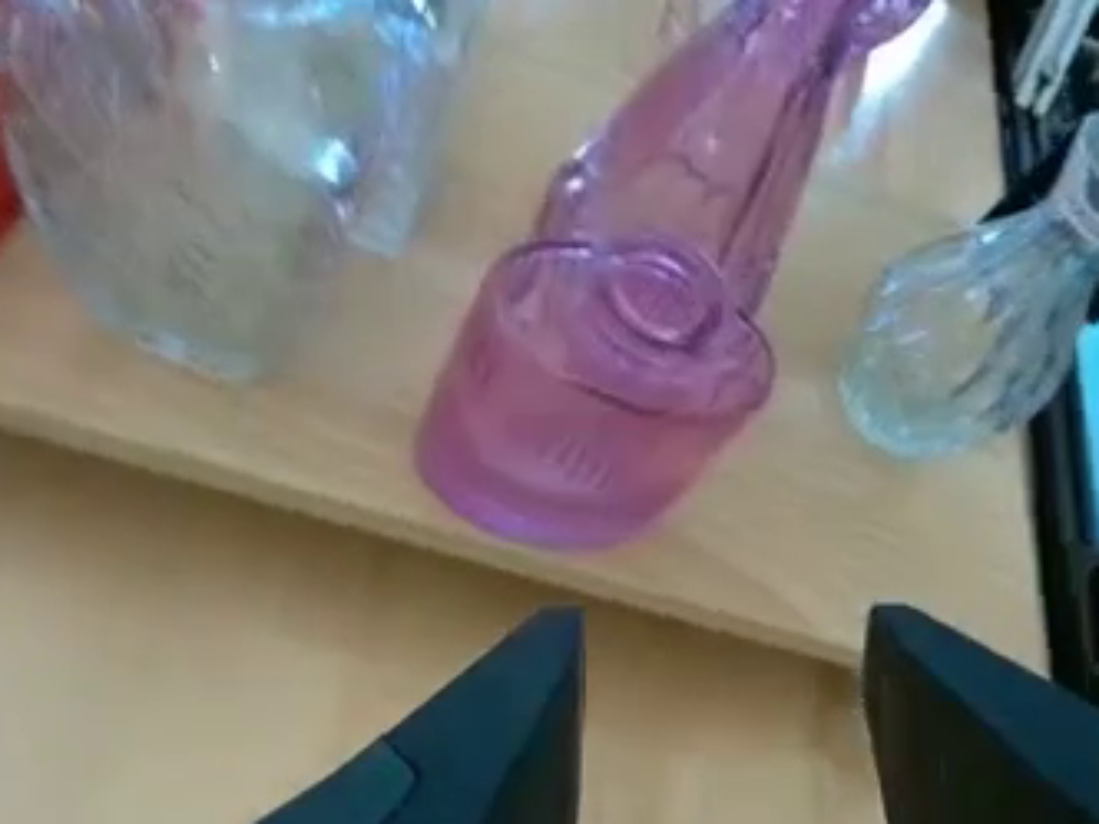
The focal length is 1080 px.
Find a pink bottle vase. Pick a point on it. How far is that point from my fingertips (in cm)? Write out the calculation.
Where the fingertips would meet: at (721, 649), depth ≈ 11.0 cm
Pink bottle vase: at (607, 372), depth ≈ 22.1 cm
Forward = object depth - fingertip depth = 22.1 - 11.0 = 11.1 cm
Right of the fingertips ≈ -1.3 cm
Down from the fingertips ≈ -3.7 cm
Straight-line distance = √(forward² + right² + down²) = √(11.1² + (-1.3)² + (-3.7)²) = 11.8 cm
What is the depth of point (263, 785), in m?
0.263
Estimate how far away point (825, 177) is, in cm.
40.0
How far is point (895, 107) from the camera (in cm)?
53.3
